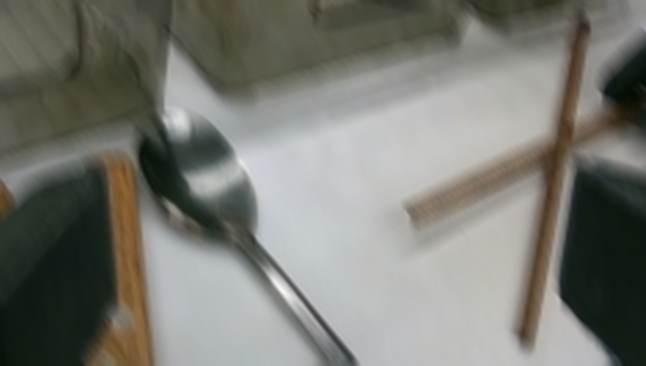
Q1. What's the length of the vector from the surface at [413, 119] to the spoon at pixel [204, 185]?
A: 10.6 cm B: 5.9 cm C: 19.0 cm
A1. A

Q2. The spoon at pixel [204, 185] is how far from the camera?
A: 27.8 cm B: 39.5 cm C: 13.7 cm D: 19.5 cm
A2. D

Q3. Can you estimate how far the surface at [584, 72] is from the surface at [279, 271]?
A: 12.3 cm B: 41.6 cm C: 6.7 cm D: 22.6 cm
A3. D

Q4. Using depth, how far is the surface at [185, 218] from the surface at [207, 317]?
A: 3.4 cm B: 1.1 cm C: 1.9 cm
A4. A

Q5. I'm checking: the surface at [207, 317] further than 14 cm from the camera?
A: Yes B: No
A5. A

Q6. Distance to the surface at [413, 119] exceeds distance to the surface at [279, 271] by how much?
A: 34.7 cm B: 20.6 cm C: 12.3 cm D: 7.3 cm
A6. D

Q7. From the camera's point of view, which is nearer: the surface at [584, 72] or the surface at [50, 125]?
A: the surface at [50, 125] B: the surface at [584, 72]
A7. A

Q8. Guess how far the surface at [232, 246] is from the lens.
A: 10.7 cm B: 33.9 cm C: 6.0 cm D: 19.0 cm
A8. D

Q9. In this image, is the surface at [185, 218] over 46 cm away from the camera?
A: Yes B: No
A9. B

